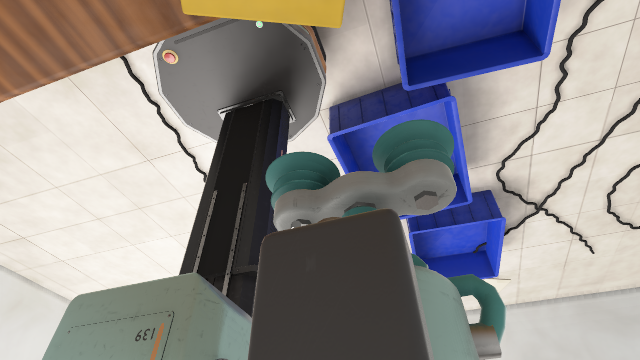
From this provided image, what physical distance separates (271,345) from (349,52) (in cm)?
142.6

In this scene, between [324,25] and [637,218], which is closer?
[324,25]

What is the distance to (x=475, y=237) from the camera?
2.290m

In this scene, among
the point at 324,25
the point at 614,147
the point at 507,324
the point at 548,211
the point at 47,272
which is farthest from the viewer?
the point at 507,324

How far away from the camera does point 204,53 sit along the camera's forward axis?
1117mm

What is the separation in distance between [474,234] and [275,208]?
7.754 feet

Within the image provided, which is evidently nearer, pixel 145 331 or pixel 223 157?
pixel 145 331

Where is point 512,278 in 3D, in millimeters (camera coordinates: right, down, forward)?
(1439, 736, 2706)

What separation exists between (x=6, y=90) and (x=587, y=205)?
2.534 meters

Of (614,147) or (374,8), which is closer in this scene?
(374,8)

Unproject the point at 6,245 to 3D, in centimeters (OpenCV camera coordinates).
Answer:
(-204.9, 42.8, 236.6)

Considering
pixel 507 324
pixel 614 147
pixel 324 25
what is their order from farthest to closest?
1. pixel 507 324
2. pixel 614 147
3. pixel 324 25

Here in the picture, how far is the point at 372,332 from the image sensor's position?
0.196ft

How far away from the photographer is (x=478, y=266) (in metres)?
2.335

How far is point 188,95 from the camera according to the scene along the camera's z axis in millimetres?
1228

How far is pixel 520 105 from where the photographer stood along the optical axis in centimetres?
156.7

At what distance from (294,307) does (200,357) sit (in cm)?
49.4

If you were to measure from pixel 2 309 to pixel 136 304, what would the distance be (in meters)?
2.803

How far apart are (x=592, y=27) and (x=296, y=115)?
3.687 ft

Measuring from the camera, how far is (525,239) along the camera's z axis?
232.5 centimetres

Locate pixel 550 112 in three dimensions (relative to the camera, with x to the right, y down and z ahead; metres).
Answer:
(1.004, -0.294, 1.577)

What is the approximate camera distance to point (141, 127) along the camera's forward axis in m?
1.652

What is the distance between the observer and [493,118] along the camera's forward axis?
1.618 metres
